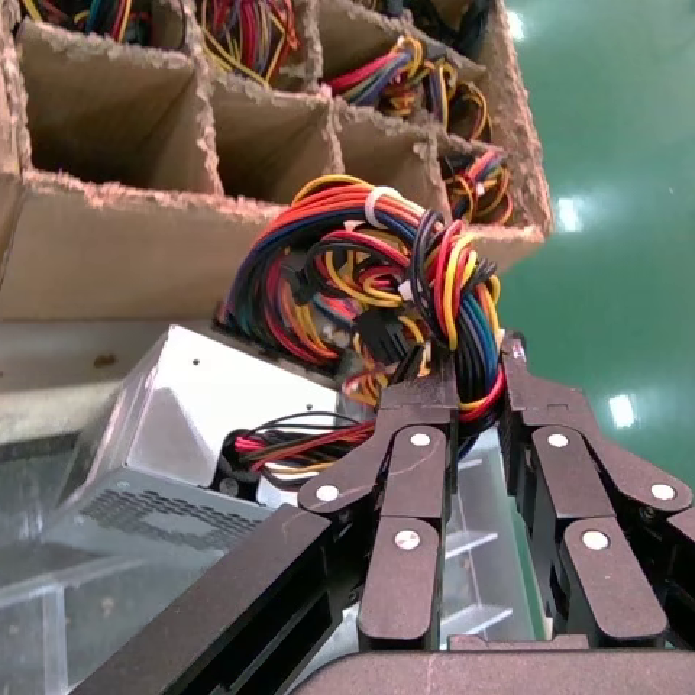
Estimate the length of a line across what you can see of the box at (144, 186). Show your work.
Real size ≈ 16.5 cm
Endpoints: (144, 48), (144, 317)
Size in the image = 317 − 48 = 269 px
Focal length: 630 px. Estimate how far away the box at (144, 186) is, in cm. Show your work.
Depth = focal length × real size / size in the image = 630 × 16.5 / 269 = 38.6 cm
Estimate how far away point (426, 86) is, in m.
0.486
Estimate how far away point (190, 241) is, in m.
0.348
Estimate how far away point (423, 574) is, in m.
0.082
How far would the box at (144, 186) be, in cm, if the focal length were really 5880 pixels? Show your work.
Depth = focal length × real size / size in the image = 5880 × 16.5 / 269 = 360.7 cm
